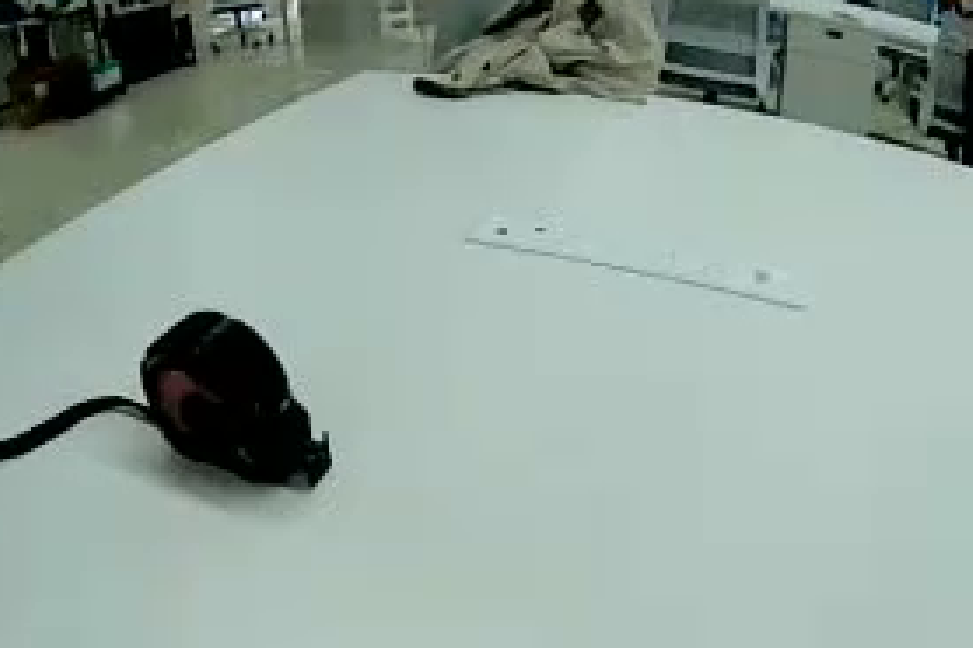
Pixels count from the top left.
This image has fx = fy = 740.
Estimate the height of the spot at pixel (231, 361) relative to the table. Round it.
Roughly 7 cm.
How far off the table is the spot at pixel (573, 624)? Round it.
Roughly 0 cm.
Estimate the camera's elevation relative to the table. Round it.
Roughly 29 cm.
